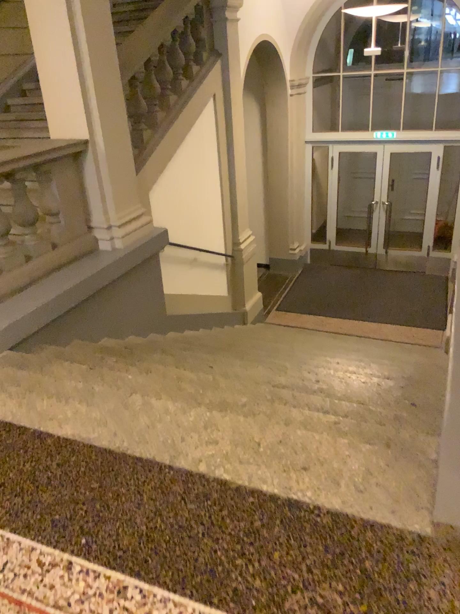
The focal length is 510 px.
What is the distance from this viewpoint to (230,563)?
1.55 meters

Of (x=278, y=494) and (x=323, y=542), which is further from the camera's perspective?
(x=278, y=494)

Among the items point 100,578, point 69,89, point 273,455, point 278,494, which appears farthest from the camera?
point 69,89

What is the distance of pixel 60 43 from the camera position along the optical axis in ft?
12.3

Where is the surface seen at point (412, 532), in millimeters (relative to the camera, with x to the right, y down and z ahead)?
(578, 732, 1612)

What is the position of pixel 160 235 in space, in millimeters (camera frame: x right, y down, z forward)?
(-603, -574, 4500)

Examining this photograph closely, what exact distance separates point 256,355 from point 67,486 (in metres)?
2.29

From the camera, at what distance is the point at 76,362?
2830mm

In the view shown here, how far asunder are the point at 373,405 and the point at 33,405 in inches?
67.6

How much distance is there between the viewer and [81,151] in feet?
12.8

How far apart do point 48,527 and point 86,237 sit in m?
2.84

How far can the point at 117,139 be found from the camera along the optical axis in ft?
13.9

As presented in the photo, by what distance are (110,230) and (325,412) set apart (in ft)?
8.57

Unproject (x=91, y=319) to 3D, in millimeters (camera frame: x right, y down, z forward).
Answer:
(-1080, 146, 4000)

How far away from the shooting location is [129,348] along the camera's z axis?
12.5 ft

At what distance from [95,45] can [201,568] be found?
3.66 meters

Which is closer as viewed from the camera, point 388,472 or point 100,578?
point 100,578

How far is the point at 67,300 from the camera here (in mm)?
3598

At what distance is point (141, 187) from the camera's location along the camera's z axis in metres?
4.51

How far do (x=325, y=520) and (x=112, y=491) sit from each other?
75 centimetres

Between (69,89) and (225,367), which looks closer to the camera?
(225,367)

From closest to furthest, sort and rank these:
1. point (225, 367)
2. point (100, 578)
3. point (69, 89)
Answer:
1. point (100, 578)
2. point (225, 367)
3. point (69, 89)

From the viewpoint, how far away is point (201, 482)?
185cm
